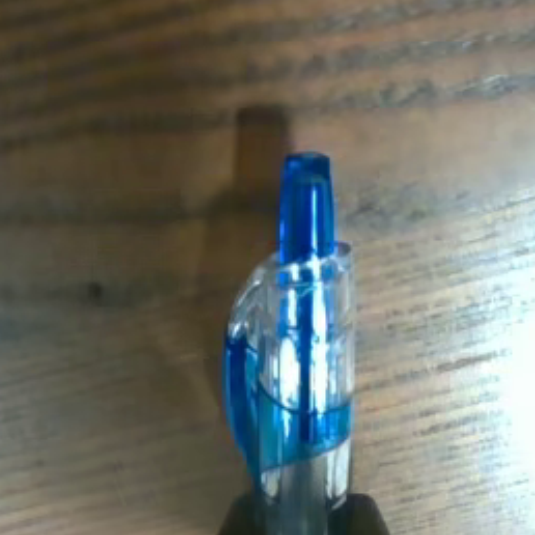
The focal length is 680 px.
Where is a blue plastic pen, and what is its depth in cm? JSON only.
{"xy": [293, 316], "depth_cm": 7.8}
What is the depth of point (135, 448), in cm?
9.3
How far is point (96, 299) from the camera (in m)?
0.083
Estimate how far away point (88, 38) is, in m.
0.071
